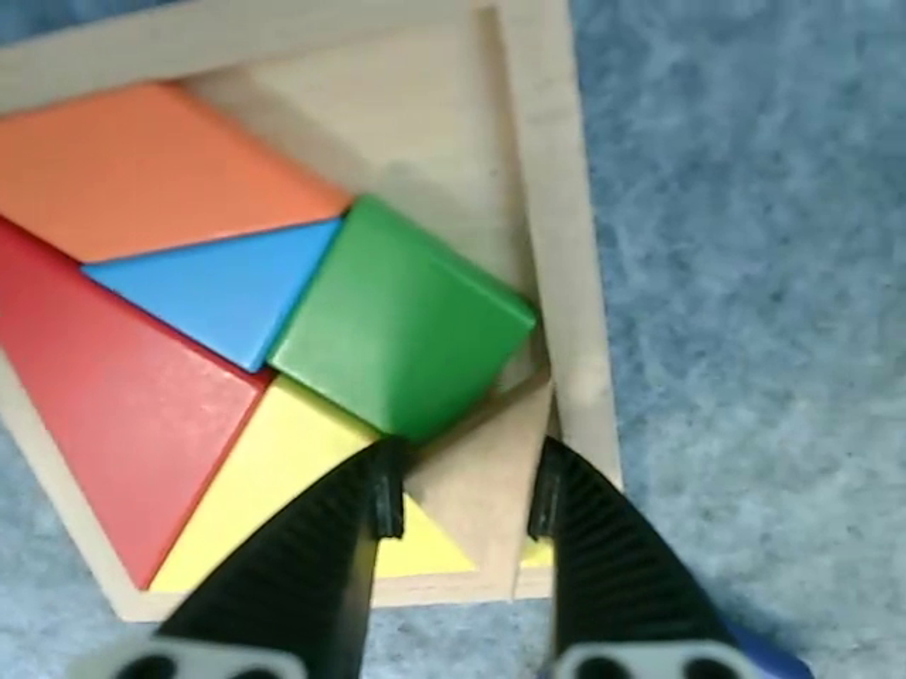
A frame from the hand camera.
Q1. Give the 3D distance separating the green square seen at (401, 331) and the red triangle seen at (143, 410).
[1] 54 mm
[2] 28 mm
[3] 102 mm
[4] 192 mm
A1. [1] 54 mm

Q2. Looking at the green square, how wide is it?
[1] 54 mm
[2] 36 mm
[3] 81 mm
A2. [2] 36 mm

